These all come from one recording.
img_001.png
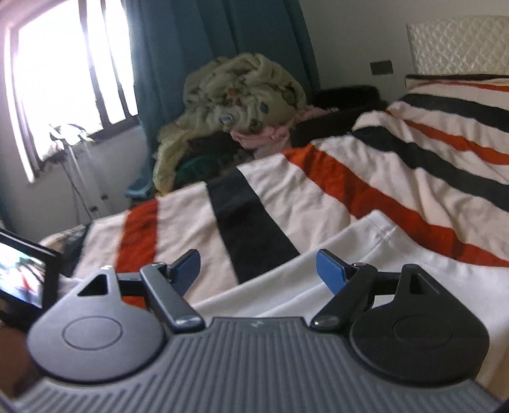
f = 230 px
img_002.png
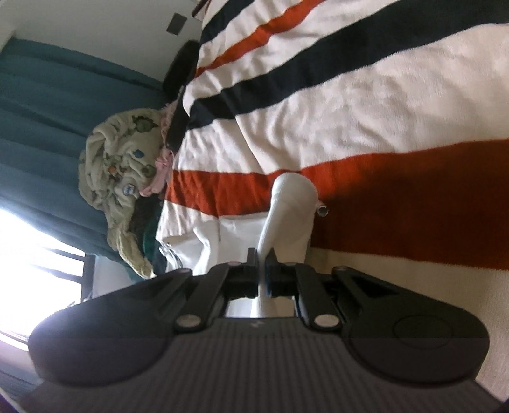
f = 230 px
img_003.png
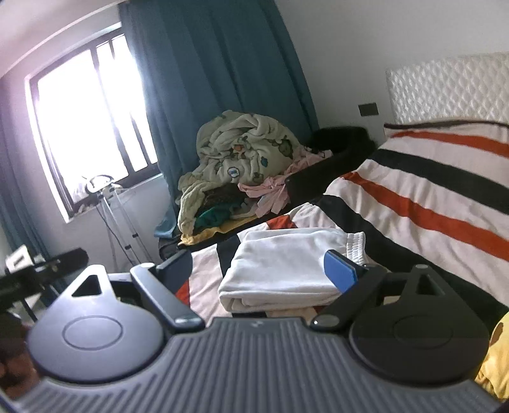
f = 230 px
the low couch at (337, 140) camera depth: 172.5 centimeters.
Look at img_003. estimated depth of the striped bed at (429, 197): 63.3 centimeters.
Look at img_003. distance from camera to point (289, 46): 179.7 centimeters.
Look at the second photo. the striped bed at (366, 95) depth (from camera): 20.9 centimeters.
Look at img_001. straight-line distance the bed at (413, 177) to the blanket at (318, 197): 19.0 centimeters.
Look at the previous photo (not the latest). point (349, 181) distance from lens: 21.0 centimeters.
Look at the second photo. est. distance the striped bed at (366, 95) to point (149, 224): 122.3 centimeters.
